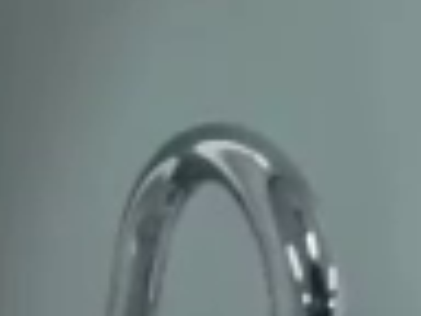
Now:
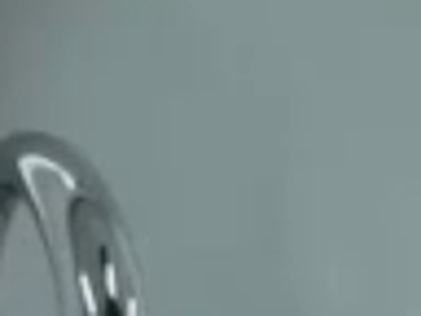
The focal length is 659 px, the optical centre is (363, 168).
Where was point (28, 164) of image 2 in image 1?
[212, 148]
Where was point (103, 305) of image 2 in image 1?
[308, 270]
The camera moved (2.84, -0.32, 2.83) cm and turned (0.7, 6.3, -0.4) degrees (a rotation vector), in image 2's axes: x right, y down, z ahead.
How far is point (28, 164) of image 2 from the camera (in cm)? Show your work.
Match in image 1: (212, 148)
Lens distortion: too large to triangulate
Estimated depth ≈ 18.6 cm
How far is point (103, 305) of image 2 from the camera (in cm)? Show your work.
Match in image 1: (308, 270)
Lens distortion: too large to triangulate
Estimated depth ≈ 15.9 cm
